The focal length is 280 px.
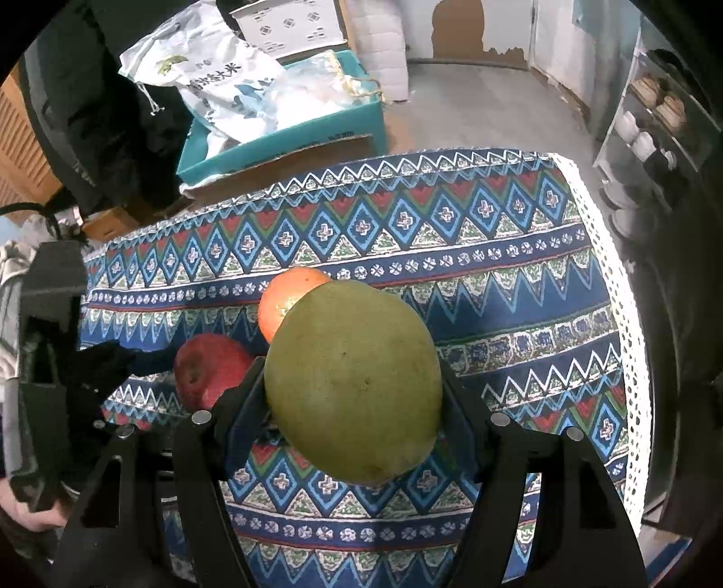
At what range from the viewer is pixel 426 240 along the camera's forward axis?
0.223 meters

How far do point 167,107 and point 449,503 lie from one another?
0.697 m

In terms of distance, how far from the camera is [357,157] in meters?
0.419

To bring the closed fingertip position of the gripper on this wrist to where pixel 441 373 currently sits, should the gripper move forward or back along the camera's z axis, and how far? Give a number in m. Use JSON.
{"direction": "back", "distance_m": 0.034}

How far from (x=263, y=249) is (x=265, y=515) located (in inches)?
9.00

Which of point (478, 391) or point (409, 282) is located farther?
point (409, 282)

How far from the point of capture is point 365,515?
0.150 meters

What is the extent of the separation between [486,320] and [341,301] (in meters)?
0.142

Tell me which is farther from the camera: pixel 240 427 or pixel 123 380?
pixel 123 380

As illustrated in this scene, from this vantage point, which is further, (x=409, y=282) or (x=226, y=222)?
(x=226, y=222)

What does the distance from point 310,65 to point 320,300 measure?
1.271 ft

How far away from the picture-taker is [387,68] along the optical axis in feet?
2.459

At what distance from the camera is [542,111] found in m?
0.781

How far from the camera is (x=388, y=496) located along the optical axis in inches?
6.11

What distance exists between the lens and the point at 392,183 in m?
0.235

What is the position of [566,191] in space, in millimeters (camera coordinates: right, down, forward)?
(200, -93, 188)

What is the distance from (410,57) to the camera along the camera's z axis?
3.368 ft

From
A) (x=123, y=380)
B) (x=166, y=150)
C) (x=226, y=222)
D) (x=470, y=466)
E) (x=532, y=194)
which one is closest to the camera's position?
(x=470, y=466)

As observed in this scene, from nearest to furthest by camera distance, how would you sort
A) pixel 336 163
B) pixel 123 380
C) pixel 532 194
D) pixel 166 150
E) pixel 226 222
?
pixel 123 380 → pixel 532 194 → pixel 226 222 → pixel 336 163 → pixel 166 150

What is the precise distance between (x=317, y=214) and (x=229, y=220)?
0.287 ft

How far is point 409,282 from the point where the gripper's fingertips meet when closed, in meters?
0.108

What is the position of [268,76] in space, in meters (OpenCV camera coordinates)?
(-0.159, -0.421, 0.406)

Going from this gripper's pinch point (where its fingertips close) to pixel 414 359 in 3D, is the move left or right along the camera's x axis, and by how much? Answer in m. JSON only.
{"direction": "right", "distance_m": 0.019}

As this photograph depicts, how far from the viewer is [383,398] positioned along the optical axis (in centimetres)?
7.6

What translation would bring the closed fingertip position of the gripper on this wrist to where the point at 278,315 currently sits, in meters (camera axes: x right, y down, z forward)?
(-0.047, -0.022, 0.045)

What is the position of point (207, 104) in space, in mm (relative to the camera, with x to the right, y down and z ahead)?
(-253, -334, 363)

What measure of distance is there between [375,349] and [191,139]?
0.547 meters
